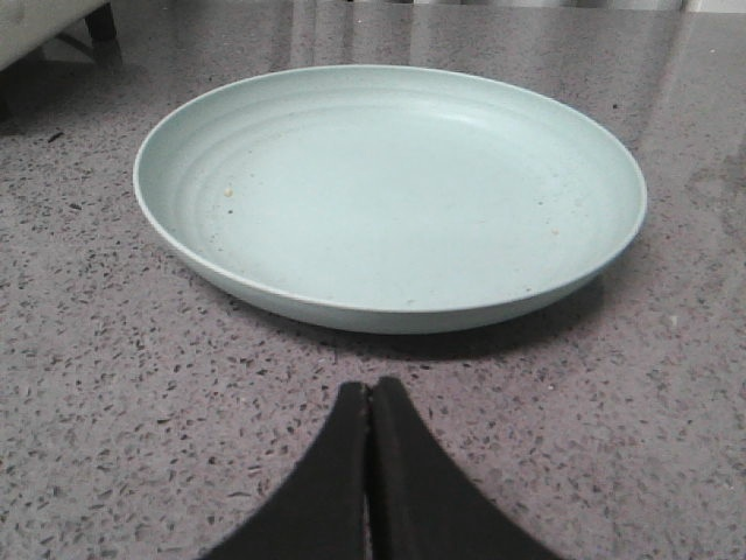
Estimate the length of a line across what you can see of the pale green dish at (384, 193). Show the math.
Physical span ≈ 18.5 cm
Edges: (138, 200), (647, 200)
Span in the image = 647 - 138 = 509 px
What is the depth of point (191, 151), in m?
0.26
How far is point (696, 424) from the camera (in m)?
0.17
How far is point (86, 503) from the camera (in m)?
0.14
